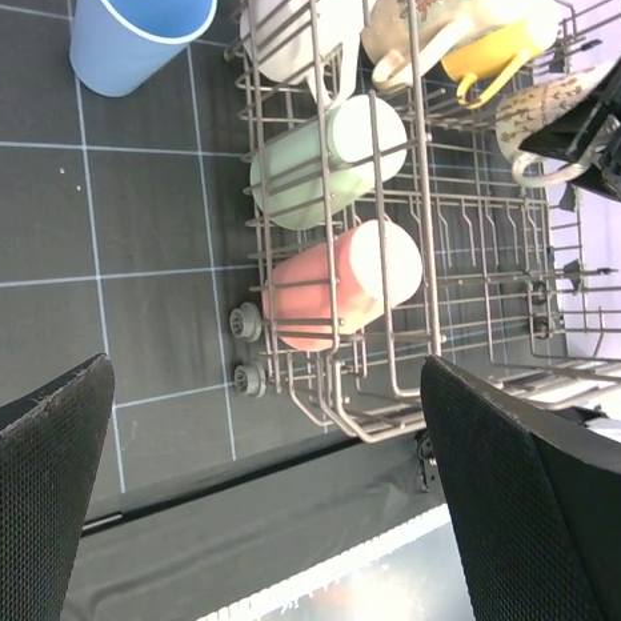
| depth of the blue plastic cup @ (124, 31) | 0.329 m |
| the blue plastic cup @ (124, 31) horizontal offset from tool tip | left: 0.092 m |
| gripper advance to level with the white mug @ (340, 15) | 0.326 m |
